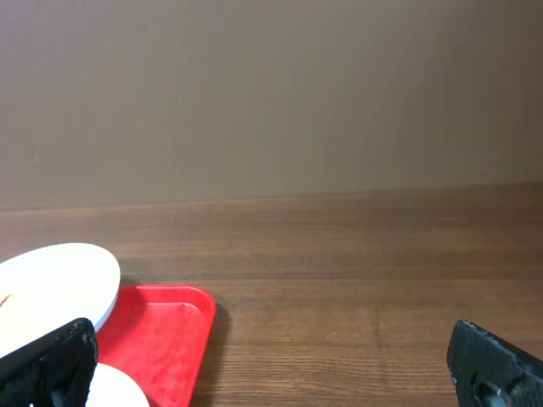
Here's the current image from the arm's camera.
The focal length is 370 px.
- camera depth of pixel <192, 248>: 49.3 centimetres.
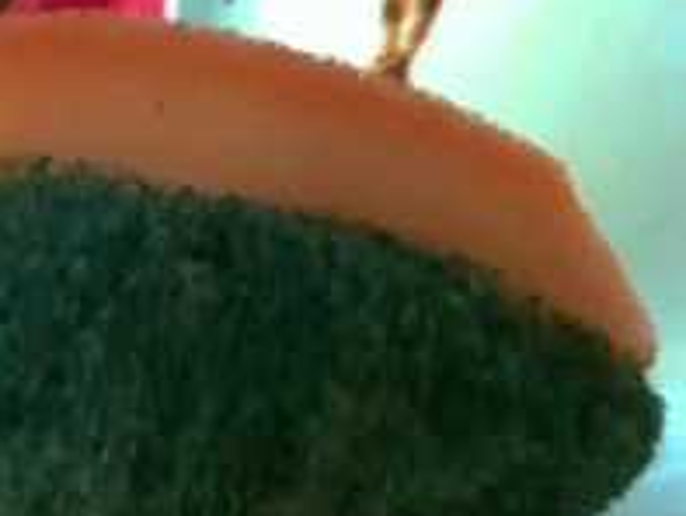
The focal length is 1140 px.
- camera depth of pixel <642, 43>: 20.9 centimetres.
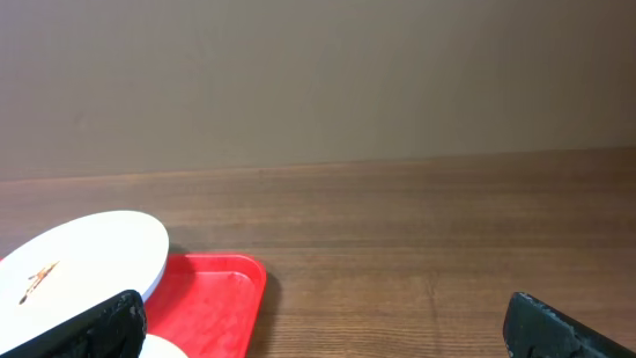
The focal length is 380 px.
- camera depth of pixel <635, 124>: 53.9 centimetres.
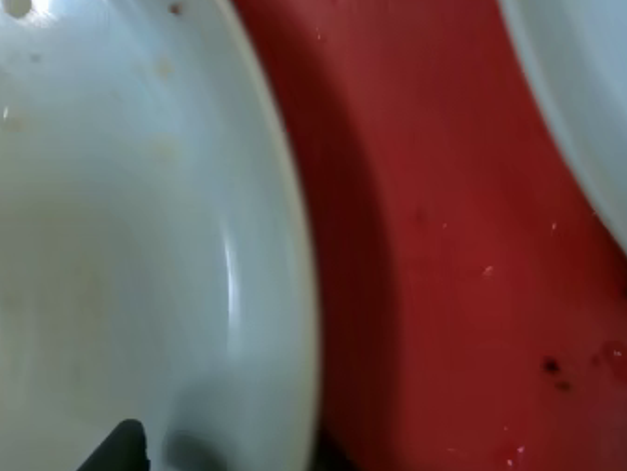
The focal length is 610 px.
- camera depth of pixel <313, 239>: 9.4 centimetres.
